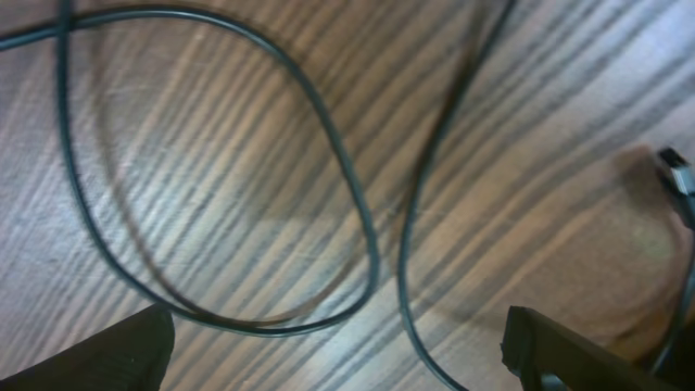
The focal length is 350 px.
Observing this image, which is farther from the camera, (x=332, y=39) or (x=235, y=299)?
(x=235, y=299)

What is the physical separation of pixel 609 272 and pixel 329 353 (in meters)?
0.124

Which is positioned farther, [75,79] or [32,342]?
[32,342]

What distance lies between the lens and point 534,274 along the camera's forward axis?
144 mm

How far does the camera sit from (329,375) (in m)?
0.162

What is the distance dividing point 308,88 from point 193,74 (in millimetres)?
36

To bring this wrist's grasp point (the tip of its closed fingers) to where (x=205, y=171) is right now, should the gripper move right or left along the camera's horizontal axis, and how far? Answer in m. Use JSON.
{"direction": "left", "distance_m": 0.048}

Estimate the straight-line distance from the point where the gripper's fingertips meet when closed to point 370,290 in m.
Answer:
0.051

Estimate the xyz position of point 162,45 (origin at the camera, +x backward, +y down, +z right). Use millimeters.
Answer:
(-107, -46, -56)

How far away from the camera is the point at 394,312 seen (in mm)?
149

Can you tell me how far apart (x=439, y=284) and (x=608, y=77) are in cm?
9.4

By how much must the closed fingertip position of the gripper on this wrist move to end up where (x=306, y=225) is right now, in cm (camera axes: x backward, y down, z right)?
(-3.7, -2.3, -1.4)

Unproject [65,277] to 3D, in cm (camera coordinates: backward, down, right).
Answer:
(-13.7, 3.3, -10.9)

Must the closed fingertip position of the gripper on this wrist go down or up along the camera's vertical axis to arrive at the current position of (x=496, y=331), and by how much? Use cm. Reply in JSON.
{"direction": "down", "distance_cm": 2.6}

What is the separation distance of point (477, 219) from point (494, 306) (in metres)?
0.044

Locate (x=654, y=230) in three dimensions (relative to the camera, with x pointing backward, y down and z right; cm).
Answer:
(-13.8, 1.4, 12.3)

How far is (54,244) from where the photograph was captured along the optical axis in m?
0.131

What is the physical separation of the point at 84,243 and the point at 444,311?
0.145 meters

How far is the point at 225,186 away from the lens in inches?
4.91

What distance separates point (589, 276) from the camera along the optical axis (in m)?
0.146

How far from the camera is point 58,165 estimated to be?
0.120m

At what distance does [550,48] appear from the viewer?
11.1 cm

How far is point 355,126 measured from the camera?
0.119 meters
